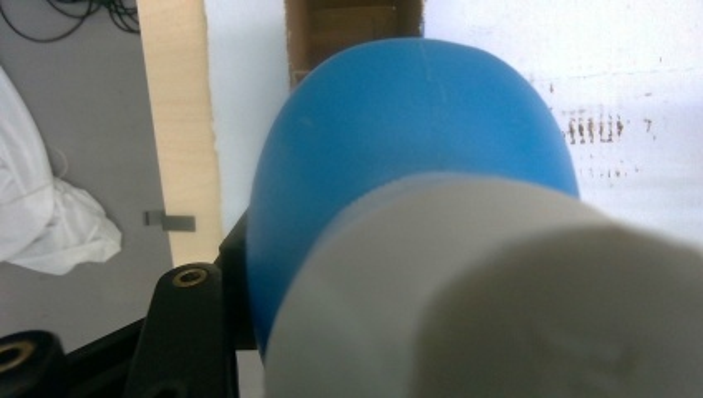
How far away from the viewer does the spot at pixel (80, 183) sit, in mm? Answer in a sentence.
The distance from the camera to the spot at pixel (80, 183) is 1143 millimetres.
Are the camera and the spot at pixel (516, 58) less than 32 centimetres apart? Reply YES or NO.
NO
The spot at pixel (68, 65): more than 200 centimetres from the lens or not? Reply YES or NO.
NO
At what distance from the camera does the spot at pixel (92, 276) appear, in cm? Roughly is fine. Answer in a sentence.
From where the picture was taken, the spot at pixel (92, 276) is about 120 centimetres away.
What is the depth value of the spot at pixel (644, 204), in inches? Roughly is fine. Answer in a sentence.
The spot at pixel (644, 204) appears at a camera distance of 17 inches.
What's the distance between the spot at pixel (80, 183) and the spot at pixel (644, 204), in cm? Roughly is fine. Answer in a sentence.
The real-world distance between the spot at pixel (80, 183) and the spot at pixel (644, 204) is approximately 142 centimetres.
